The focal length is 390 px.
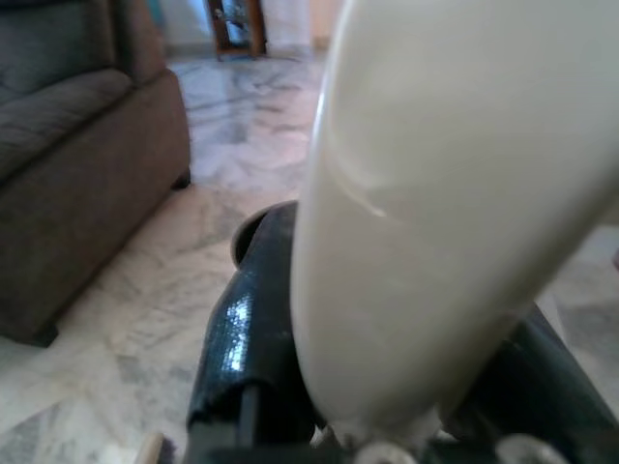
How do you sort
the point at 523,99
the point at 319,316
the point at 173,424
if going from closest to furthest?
the point at 523,99 → the point at 319,316 → the point at 173,424

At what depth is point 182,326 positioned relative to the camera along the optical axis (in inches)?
42.36

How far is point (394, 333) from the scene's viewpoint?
73 millimetres

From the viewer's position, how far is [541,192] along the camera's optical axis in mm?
60

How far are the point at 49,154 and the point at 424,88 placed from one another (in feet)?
3.638

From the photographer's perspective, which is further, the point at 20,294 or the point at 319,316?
the point at 20,294

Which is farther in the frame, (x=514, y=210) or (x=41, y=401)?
(x=41, y=401)

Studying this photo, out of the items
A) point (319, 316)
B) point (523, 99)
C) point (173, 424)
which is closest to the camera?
point (523, 99)

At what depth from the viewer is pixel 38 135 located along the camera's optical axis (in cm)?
92.0

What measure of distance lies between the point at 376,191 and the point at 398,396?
4.1 cm

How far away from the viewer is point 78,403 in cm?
94.0

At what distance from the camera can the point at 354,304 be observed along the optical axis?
7.5 cm

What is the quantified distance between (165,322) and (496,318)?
44.93 inches

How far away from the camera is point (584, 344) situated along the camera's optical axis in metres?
0.910

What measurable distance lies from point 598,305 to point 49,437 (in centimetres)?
134.2

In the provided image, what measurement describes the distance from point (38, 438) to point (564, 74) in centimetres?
117.6

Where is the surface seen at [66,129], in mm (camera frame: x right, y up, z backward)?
(-616, 244, -985)

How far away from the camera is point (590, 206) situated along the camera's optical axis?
0.201 feet

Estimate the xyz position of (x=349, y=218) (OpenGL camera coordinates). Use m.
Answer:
(0.007, 0.001, -0.073)

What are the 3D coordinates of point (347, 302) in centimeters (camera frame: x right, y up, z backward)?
(0.7, -1.5, -7.6)

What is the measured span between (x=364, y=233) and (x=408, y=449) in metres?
0.043

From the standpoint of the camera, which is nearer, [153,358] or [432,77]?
[432,77]

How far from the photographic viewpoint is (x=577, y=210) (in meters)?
0.061
